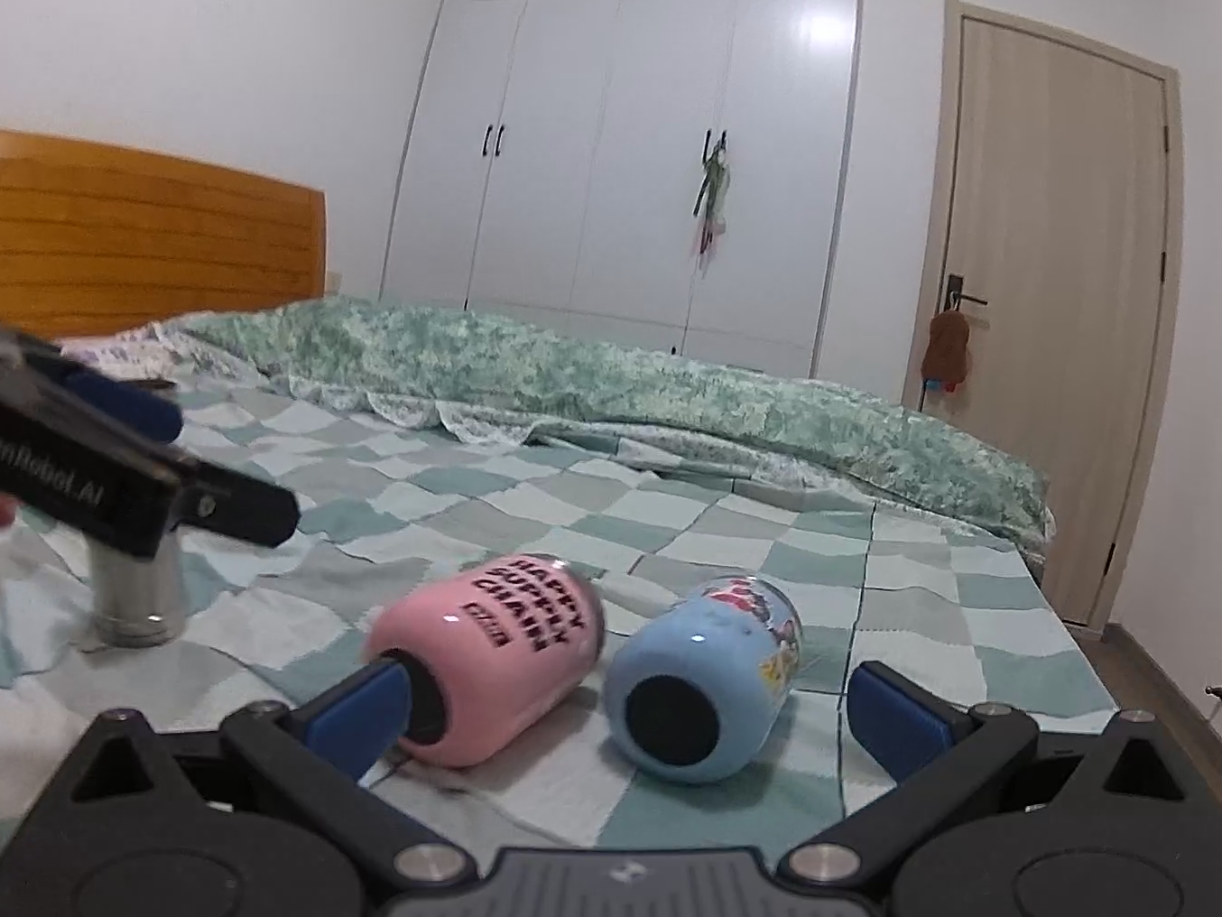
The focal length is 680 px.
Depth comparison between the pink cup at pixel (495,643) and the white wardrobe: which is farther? The white wardrobe
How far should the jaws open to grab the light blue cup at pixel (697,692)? 7.3cm
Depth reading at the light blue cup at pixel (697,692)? 27.7cm
